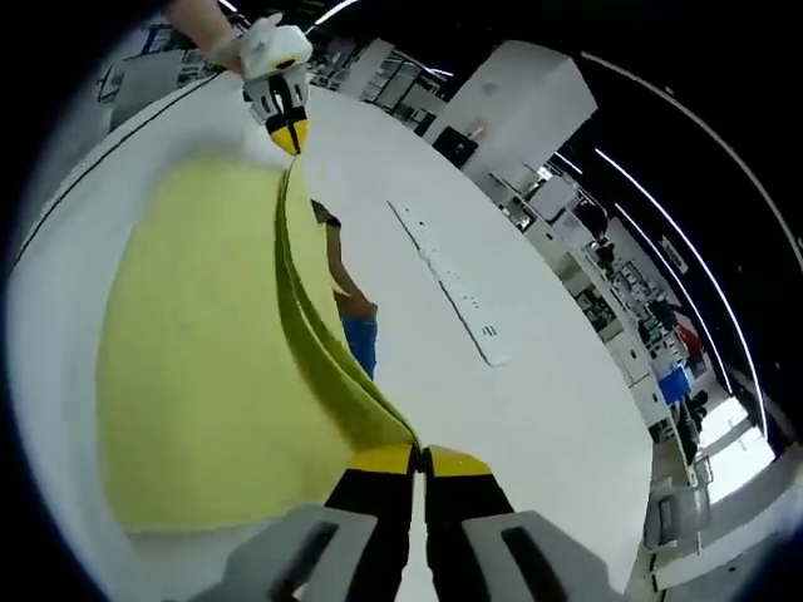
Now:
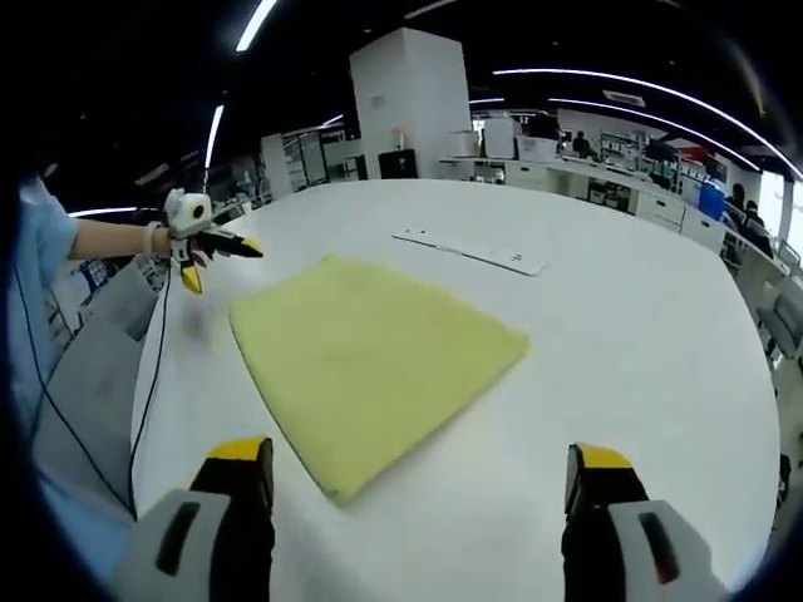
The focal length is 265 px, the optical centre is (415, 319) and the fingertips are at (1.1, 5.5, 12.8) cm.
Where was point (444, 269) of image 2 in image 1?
[407, 285]
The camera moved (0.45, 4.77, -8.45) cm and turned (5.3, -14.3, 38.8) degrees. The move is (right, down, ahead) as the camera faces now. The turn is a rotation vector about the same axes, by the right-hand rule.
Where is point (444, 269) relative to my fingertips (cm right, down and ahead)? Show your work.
Match in image 1: (407, 285)
Lens distortion: small
With the camera's turn undone = (407, 285) rotated by (-5.3, 14.3, -38.8) degrees = (457, 298)
Disparity in y = 298 - 269 = 29 px
Pixels from centre = 298 - 319 = -21 px
Depth = (focal length * move down - pixels from centre * move ahead) / disparity = (265 * 4.77 - (-21) * (-8.45)) / 29 = (1264.05 - 177.45) / 29 = 1086.6 / 29 = 37.5 cm
Right of the camera: about 4.2 cm
Down from the camera: about -7.3 cm
From the fingertips = (right, down, depth) - fingertips = (4.2, -7.3, 37.5) - (1.1, 5.5, 12.8) = (3.1, -12.8, 24.7) cm
Is that point where the fingertips would close? no
